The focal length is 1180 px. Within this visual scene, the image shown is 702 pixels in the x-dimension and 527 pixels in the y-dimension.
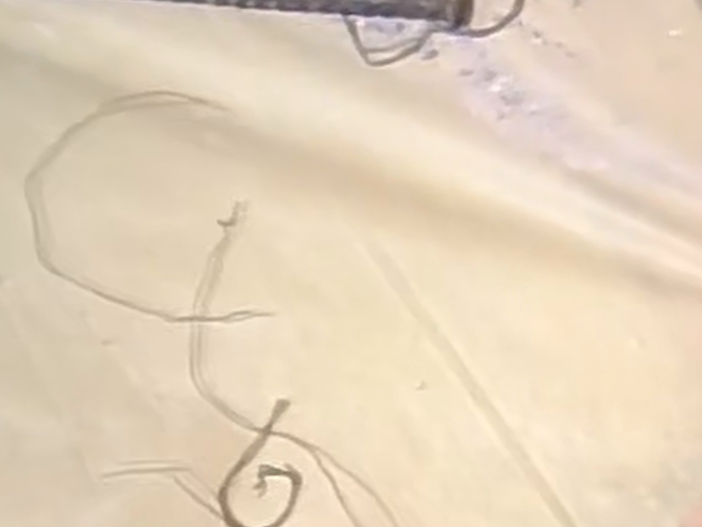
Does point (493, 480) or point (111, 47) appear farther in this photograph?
point (111, 47)

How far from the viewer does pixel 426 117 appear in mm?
521

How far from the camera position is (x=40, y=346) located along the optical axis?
0.512m

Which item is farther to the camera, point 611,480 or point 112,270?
point 112,270

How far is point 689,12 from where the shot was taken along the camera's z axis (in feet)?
1.674

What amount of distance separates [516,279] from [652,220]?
63 millimetres

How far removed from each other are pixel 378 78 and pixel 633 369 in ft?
0.572

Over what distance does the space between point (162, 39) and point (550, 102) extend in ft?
0.603

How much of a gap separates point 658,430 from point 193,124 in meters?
0.243

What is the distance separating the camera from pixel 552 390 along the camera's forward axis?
0.473 meters

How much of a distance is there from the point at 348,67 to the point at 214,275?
0.113 meters

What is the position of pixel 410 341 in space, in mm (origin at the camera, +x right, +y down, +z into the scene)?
(25, 32, 487)

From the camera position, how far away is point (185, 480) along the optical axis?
0.482 meters

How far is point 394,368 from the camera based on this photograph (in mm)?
486

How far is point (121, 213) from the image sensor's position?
52.6cm

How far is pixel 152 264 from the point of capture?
1.700ft

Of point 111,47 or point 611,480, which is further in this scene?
point 111,47

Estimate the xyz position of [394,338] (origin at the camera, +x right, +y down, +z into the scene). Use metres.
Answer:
(0.018, 0.030, 0.488)

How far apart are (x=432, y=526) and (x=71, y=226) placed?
0.201 meters

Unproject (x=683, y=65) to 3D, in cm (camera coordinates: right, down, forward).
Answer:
(14.6, -8.7, 50.5)

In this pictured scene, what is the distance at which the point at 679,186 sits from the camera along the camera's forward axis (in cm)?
48.9
